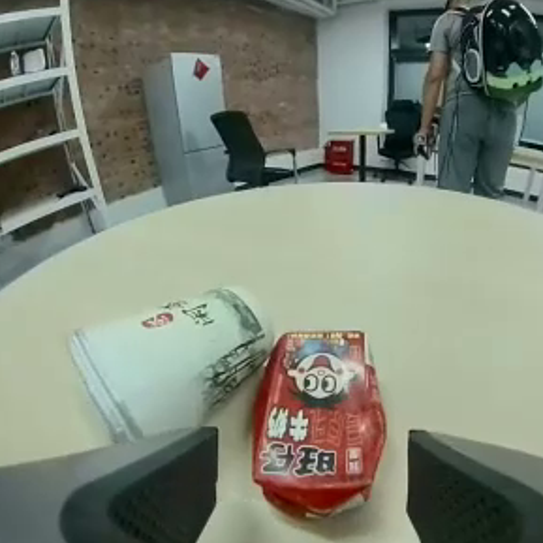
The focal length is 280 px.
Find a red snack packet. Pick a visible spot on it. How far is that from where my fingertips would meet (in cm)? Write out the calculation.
Where the fingertips would meet: pixel (295, 428), depth ≈ 10.7 cm
Red snack packet: pixel (316, 421), depth ≈ 12.3 cm
Ahead = object depth - fingertip depth = 12.3 - 10.7 = 1.6 cm
Right of the fingertips ≈ 0.9 cm
Down from the fingertips ≈ 0.5 cm
Distance = sqrt(ahead^2 + right^2 + down^2) = sqrt(1.6^2 + 0.9^2 + 0.5^2) = 1.9 cm
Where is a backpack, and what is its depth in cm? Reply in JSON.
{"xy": [472, 61], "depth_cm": 97.0}
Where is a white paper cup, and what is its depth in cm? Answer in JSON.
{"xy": [171, 361], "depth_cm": 12.4}
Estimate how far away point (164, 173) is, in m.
2.535
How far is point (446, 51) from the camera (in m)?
1.066
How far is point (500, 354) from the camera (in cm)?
18.8
